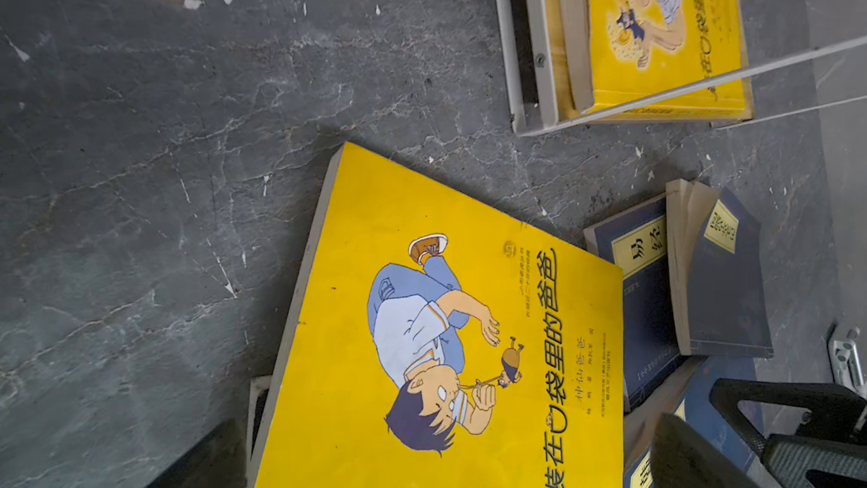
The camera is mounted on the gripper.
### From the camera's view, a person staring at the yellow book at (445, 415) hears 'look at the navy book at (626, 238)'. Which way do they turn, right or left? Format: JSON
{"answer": "right"}

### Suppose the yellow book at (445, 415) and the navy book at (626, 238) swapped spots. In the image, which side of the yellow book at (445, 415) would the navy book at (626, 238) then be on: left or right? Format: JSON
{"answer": "left"}

